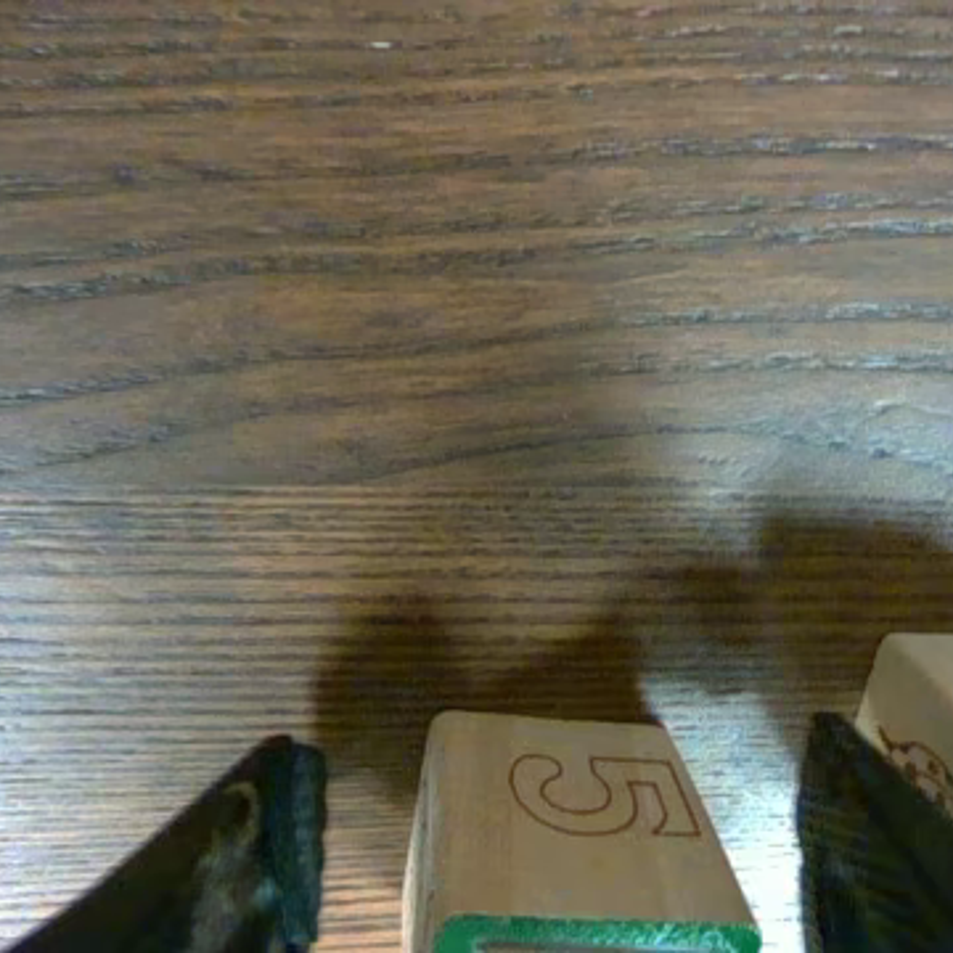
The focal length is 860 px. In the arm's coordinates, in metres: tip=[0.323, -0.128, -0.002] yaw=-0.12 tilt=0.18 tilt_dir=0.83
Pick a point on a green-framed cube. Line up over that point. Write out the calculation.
Green-framed cube: at (570, 811)
Spot straight below the gripper: (522, 782)
Error right in the image ≈ 0.003 m
Error up in the image ≈ 0.004 m
Image right, in the arm's axes = (cos(yaw), sin(yaw)) = (cos(-0.12), sin(-0.12)) = (0.993, -0.120)
Image up, in the arm's axes = (-sin(yaw), cos(yaw)) = (0.120, 0.993)
Move = error right * image right + error up * image up = 0.003 * (0.993, -0.120) + 0.004 * (0.120, 0.993) = (0.003, 0.004) m
New position = tip + move = (0.323, -0.128) + (0.003, 0.004) = (0.326, -0.124) m
Length of the move = sqrt(0.003^2 + 0.004^2) = 0.005 m
Lined up already (within 0.02 m)? 0.005 < 0.02, so yes
